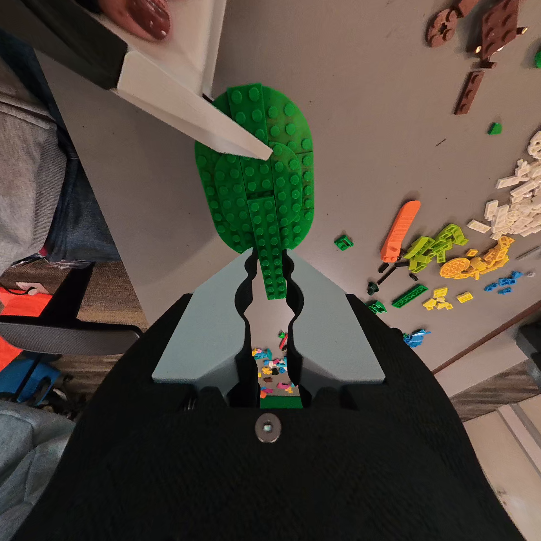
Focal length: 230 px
Q1. Give the depth of the long green plate seen at 268,248 relative to the camera. Use centimetres. Round it. Just the number.
A1. 15

Q2. What's the camera's distance to the point at 252,221? Use centimetres. Round it. Just the number.
A2. 14

Q3. Work out how far the long green plate seen at 268,248 is from the orange brick separator seen at 399,231. Use centimetres. Round it. Just the number.
A3. 16

Q4. Using depth, how far is the point at 14,430 from the point at 252,221? Use centimetres. Round it. Just the number.
A4. 26

Q5. Identify whichever of the orange brick separator seen at 399,231 and the point at 484,437 lies farther from the camera.
A5. point at 484,437

Q6. Which has the larger distance to the camera, the point at 144,133 or the point at 410,28?
A6. point at 144,133

